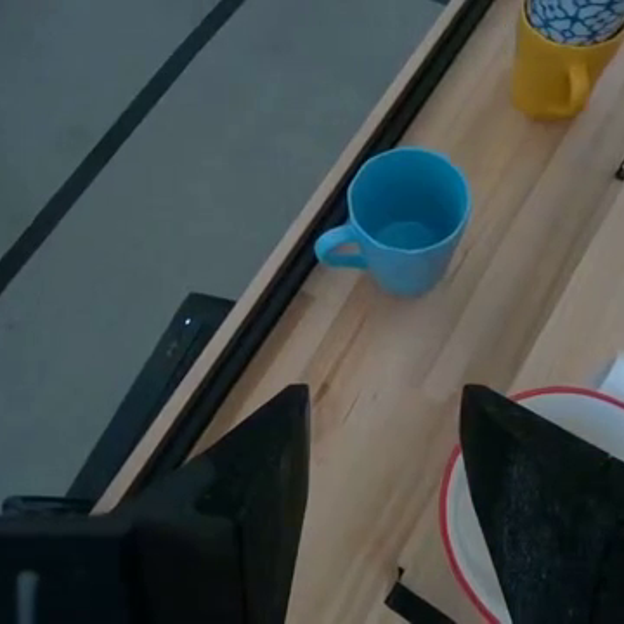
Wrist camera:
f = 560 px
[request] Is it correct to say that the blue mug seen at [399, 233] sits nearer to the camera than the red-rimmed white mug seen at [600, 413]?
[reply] no
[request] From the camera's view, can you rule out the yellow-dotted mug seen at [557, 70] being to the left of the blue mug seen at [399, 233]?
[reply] yes
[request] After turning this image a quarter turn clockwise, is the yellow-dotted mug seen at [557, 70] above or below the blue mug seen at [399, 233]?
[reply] below
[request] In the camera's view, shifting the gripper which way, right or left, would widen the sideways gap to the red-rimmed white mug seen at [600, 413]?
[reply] left
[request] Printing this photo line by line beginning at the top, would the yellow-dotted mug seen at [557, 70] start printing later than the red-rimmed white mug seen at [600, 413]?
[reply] no
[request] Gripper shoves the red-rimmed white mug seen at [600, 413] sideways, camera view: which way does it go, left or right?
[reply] right
